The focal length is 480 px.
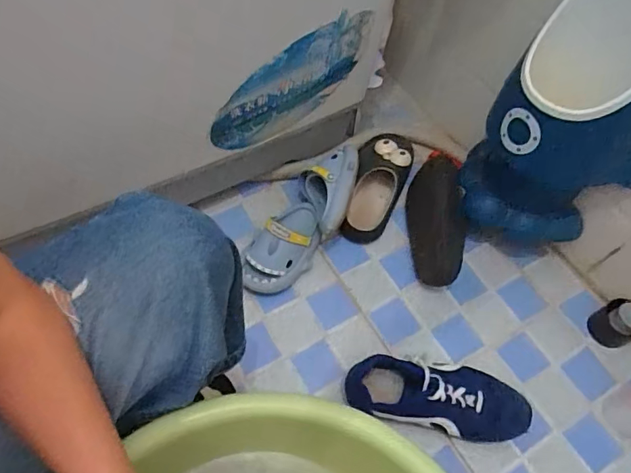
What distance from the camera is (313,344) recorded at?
787 millimetres

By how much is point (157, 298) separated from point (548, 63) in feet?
2.175

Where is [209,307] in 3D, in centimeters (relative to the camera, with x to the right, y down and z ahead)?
(-8.6, 5.8, 38.6)

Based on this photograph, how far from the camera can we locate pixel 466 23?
3.961 feet

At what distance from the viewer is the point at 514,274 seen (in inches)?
35.01

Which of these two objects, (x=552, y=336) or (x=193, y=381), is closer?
(x=193, y=381)

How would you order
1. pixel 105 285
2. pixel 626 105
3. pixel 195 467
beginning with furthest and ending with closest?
pixel 626 105 > pixel 195 467 > pixel 105 285

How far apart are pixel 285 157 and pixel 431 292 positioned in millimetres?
352

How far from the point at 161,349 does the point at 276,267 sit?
42.2 cm

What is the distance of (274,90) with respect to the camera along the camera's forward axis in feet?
2.298

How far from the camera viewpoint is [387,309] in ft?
2.727

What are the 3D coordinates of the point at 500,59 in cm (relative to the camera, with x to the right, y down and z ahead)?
(47.5, -45.8, 127.1)

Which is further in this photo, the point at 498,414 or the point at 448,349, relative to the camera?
the point at 448,349

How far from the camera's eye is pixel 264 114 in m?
0.734

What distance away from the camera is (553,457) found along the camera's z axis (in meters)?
0.734

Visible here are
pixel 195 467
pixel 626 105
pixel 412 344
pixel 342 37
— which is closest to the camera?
pixel 195 467

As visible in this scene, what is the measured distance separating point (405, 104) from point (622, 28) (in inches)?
18.09

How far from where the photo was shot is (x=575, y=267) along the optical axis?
867 mm

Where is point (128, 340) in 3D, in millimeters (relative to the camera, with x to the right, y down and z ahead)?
(-151, 83, 380)

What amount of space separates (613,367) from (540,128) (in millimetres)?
428

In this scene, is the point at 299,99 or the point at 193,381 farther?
the point at 299,99

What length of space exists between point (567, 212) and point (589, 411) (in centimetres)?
32.1

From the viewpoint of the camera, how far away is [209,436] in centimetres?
44.7
